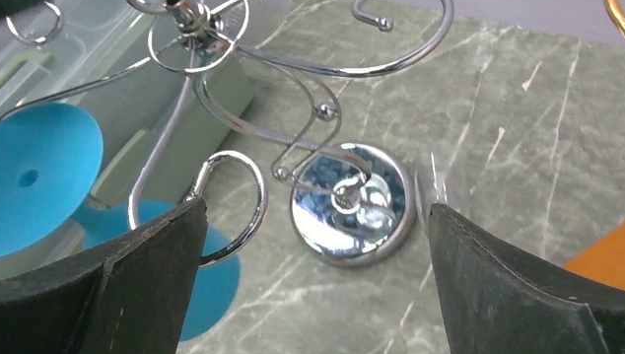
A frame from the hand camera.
The distance between the camera and the point at (347, 101) comes out to 23 inches.
Of the point at (247, 63) and the point at (183, 314), the one farther from the camera is the point at (247, 63).
Relative to the camera, the point at (480, 131) sits at a depth of 20 inches.
The point at (84, 186) has a depth from the camera of 7 inches.
Relative to the camera, the point at (173, 92) sits at a depth of 21 inches.
The depth of the point at (11, 195) is 7 inches.
